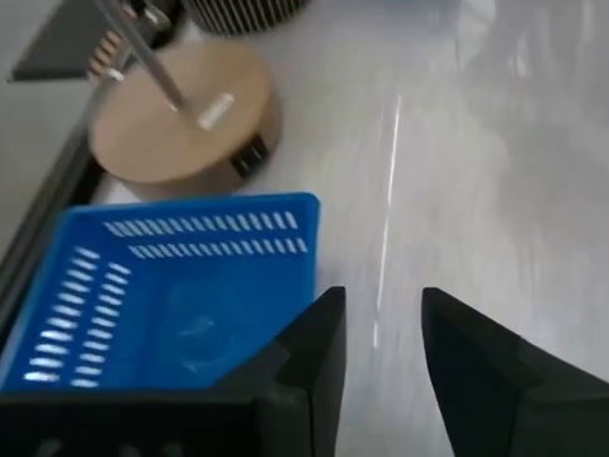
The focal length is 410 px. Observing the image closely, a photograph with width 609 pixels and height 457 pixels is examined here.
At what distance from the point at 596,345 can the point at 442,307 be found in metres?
0.194

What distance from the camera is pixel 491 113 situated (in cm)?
31.6

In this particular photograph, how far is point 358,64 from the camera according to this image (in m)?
0.382

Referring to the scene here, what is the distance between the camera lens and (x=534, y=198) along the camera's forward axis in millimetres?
271

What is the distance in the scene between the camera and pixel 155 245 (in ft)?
0.968

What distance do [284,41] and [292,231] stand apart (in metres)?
0.249

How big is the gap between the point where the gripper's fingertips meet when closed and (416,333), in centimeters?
15.4

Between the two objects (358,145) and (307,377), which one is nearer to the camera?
(307,377)

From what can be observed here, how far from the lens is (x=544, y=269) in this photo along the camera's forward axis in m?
0.245

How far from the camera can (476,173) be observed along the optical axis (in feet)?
0.964

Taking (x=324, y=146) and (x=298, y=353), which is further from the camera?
(x=324, y=146)

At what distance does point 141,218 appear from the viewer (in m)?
0.266

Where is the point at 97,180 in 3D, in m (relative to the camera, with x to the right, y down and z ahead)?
(-0.184, -0.042, 0.386)

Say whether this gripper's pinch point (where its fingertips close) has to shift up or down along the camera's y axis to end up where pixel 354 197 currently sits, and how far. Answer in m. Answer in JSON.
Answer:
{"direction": "up", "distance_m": 0.044}

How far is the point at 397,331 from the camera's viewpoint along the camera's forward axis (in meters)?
0.251

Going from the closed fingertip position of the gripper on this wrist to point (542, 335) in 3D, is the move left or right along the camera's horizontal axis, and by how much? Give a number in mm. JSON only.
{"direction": "right", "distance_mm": 118}

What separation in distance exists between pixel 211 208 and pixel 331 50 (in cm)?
23.4

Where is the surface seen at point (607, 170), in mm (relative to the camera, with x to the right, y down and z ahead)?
(212, -41, 266)

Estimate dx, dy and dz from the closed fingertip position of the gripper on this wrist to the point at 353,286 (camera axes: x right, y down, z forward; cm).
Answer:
(1.2, 1.9, 16.7)

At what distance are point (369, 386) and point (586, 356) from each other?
0.125 metres

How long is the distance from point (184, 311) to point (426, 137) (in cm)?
22.5

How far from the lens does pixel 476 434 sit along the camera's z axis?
0.225ft

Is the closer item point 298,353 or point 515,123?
point 298,353

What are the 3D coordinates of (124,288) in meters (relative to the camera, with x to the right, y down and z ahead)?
(-0.123, 0.042, 0.298)

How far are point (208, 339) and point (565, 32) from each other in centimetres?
38.5
